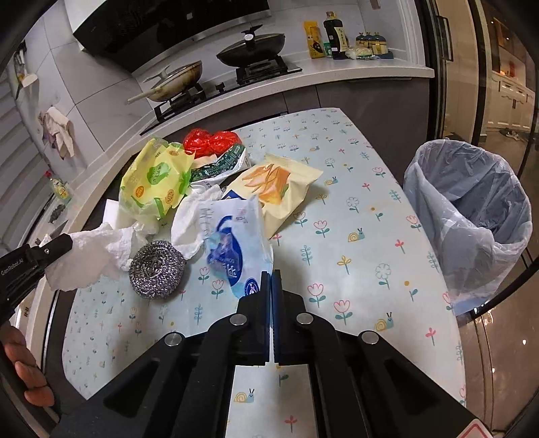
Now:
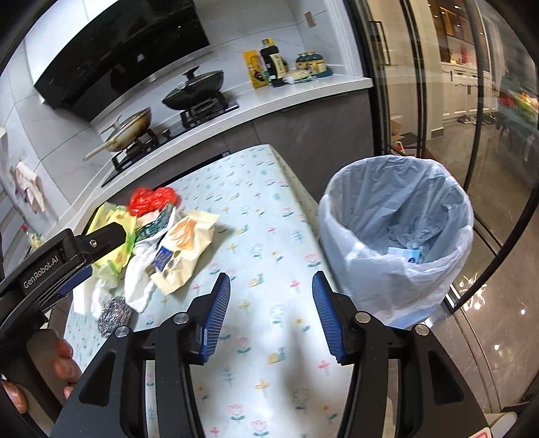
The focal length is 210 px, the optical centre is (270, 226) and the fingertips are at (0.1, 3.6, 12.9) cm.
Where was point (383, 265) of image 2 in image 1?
[477, 237]
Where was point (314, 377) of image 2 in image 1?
[420, 347]
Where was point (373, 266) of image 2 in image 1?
[469, 236]
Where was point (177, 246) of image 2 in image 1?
[256, 195]
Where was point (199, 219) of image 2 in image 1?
[289, 169]
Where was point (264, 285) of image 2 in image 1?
[366, 241]
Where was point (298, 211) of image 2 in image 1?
[390, 173]
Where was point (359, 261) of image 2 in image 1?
[457, 229]
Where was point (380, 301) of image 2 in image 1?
[458, 278]
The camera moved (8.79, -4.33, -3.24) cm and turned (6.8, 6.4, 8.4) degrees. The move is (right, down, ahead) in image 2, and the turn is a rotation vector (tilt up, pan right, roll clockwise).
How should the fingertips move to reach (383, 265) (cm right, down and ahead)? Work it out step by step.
In image 1: (477, 237)
Lens distortion: too large to triangulate
Estimated depth ≈ 19.7 cm
Right of the camera ≈ 12.0 cm
Down from the camera ≈ 4.1 cm
From the fingertips = (right, down, depth) - fingertips = (12.0, 4.1, 19.7) - (0.1, 3.6, 12.9) = (11.9, 0.5, 6.8) cm
Would the fingertips close on that exact spot? no
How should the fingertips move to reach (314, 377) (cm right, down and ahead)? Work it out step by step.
In image 1: (420, 347)
Lens distortion: too large to triangulate
Estimated depth ≈ 15.6 cm
Right of the camera ≈ 4.0 cm
Down from the camera ≈ 14.1 cm
From the fingertips = (right, down, depth) - fingertips = (4.0, 14.1, 15.6) - (0.1, 3.6, 12.9) = (3.9, 10.5, 2.7) cm
Would the fingertips close on that exact spot? no
